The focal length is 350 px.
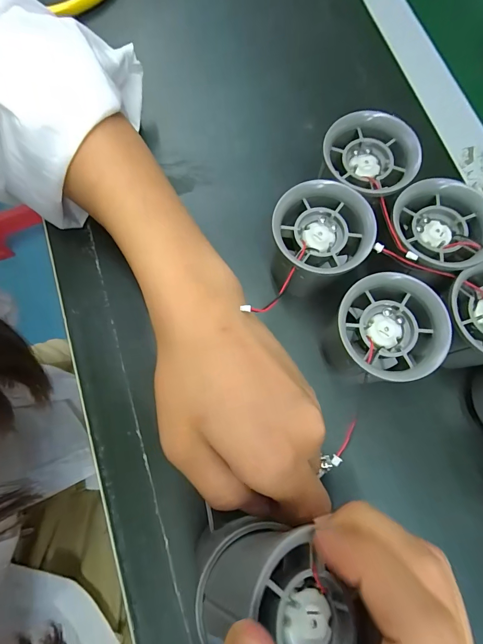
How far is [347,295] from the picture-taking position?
0.590 feet

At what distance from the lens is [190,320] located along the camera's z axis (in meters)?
0.155

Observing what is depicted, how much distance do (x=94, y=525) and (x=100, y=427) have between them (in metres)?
0.201

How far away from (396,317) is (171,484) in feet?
0.521

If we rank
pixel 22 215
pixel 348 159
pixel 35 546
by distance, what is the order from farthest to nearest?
pixel 22 215 > pixel 35 546 > pixel 348 159

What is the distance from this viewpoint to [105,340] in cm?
22.3

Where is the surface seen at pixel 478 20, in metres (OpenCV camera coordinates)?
(0.365, -0.465, 0.538)

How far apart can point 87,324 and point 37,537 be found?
0.196 meters

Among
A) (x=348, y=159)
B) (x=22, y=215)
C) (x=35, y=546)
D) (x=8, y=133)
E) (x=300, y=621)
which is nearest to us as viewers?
(x=300, y=621)

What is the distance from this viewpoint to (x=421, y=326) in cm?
18.3

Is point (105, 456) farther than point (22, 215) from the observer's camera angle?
No

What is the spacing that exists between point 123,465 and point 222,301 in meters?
0.119

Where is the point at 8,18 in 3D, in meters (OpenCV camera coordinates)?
(-0.115, -0.151, 0.173)

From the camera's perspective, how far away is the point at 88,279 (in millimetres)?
234

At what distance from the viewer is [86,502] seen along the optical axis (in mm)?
341

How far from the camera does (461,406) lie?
0.217 meters

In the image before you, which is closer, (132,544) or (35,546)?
(132,544)

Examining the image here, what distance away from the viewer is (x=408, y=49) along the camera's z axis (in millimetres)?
449

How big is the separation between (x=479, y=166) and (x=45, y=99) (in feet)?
0.950

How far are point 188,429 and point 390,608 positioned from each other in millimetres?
82

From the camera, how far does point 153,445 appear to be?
0.207 metres

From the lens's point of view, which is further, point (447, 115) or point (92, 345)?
point (447, 115)

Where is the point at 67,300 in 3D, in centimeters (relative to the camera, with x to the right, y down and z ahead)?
(-11.4, -1.4, 23.0)
